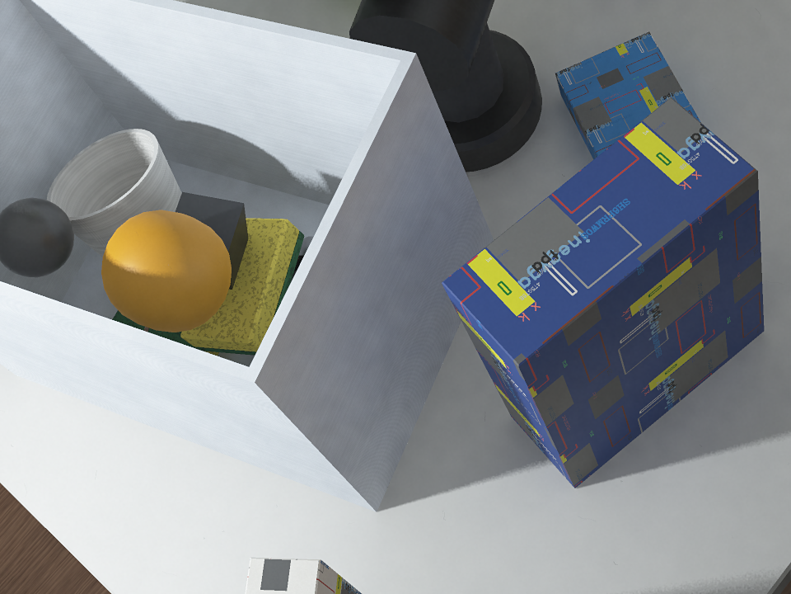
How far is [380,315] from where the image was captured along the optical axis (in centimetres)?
75.4

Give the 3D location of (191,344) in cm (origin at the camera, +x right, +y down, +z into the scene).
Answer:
(-13.4, 3.1, 86.2)

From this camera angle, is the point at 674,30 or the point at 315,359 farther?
the point at 674,30

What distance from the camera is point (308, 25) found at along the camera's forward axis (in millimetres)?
1021

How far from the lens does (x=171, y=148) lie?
38.16 inches

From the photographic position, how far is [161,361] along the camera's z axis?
691 millimetres

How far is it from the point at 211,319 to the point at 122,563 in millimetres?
172

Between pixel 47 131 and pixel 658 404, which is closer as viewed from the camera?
pixel 658 404

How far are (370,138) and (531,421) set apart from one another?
0.192 meters

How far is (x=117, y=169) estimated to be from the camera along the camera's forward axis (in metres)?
0.909

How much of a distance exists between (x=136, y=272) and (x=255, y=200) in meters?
0.228

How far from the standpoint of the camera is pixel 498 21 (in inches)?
38.37

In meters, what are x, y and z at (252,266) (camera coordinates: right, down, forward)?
(-0.093, -0.020, 0.851)

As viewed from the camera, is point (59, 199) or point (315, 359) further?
point (59, 199)

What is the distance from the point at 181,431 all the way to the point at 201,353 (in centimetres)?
22.4

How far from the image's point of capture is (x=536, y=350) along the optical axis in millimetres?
637

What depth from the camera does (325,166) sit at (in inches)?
34.57
